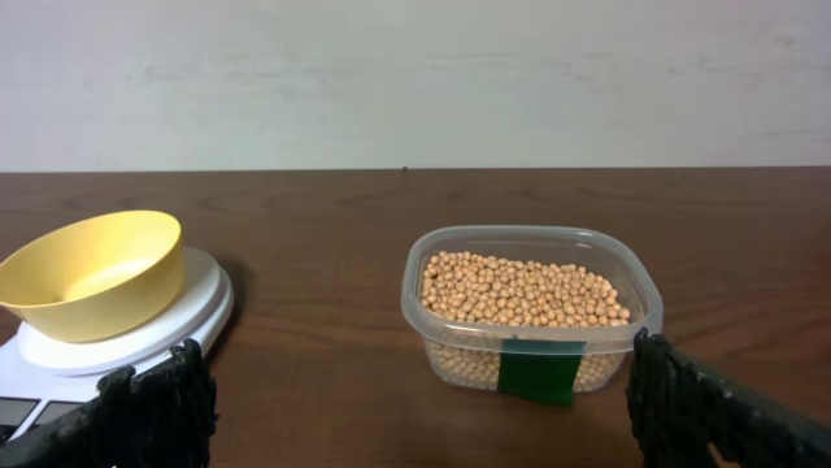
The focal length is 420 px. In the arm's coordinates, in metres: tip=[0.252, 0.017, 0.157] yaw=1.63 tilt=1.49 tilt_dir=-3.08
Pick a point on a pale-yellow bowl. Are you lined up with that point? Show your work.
Pale-yellow bowl: at (94, 277)
Where the gripper would land if it went straight down: below the picture
Offset right in the picture ≈ -0.267 m
Offset up in the picture ≈ 0.212 m
Picture right, in the arm's axes = (cos(yaw), sin(yaw)) = (cos(1.63), sin(1.63)) = (-0.059, 0.998)
Picture up, in the arm's axes = (-sin(yaw), cos(yaw)) = (-0.998, -0.059)
Move = offset right × picture right + offset up × picture up = -0.267 × (-0.059, 0.998) + 0.212 × (-0.998, -0.059) = (-0.196, -0.279) m
Target = tip + move = (0.252, 0.017) + (-0.196, -0.279) = (0.056, -0.262) m
Length of the move = √((-0.196)² + (-0.279)²) = 0.341 m
Lined up (within 0.02 m)? 0.341 ≥ 0.02, so no
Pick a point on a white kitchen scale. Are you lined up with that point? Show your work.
White kitchen scale: at (53, 369)
Where the gripper would land if it went straight down: below the picture
Offset right in the picture ≈ -0.254 m
Offset up in the picture ≈ 0.136 m
Picture right, in the arm's axes = (cos(yaw), sin(yaw)) = (cos(1.63), sin(1.63)) = (-0.059, 0.998)
Picture up, in the arm's axes = (-sin(yaw), cos(yaw)) = (-0.998, -0.059)
Move = offset right × picture right + offset up × picture up = -0.254 × (-0.059, 0.998) + 0.136 × (-0.998, -0.059) = (-0.121, -0.262) m
Target = tip + move = (0.252, 0.017) + (-0.121, -0.262) = (0.131, -0.245) m
Length of the move = √((-0.121)² + (-0.262)²) = 0.289 m
Lined up (within 0.02 m)? 0.289 ≥ 0.02, so no
